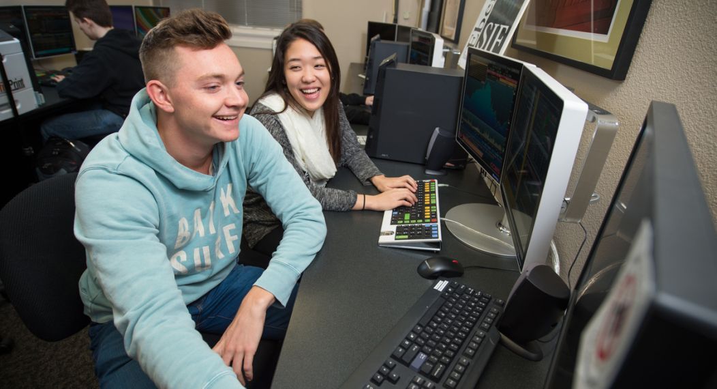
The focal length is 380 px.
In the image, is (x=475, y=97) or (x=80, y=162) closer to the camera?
(x=475, y=97)

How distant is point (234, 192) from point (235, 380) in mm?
548

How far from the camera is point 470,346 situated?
687mm

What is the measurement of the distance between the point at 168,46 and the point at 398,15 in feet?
12.8

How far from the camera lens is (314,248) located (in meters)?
0.98

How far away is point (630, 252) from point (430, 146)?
4.20 ft

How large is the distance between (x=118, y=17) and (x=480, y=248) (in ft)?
13.5

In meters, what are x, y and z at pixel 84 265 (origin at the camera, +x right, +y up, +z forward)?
(-0.68, -0.18, 0.95)

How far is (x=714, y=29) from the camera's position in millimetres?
647

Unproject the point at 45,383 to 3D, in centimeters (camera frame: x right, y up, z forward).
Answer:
(-119, -72, 144)

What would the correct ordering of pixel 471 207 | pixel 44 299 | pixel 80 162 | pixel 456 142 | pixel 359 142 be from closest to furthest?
pixel 44 299 < pixel 471 207 < pixel 456 142 < pixel 359 142 < pixel 80 162

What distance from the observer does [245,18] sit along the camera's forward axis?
4477mm

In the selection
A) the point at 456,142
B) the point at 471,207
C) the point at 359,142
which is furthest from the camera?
the point at 359,142

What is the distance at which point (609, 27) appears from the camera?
895 millimetres

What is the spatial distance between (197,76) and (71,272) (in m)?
0.57

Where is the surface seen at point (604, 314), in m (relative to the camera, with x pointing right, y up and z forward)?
(0.16, -0.08, 0.25)

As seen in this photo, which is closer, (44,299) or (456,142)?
(44,299)

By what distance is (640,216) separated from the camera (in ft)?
0.94

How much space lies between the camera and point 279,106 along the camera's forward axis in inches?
52.7

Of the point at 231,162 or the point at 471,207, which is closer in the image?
the point at 231,162

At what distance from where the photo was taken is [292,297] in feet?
3.59

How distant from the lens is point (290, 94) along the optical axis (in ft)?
4.66

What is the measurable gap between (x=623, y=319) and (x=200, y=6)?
513cm
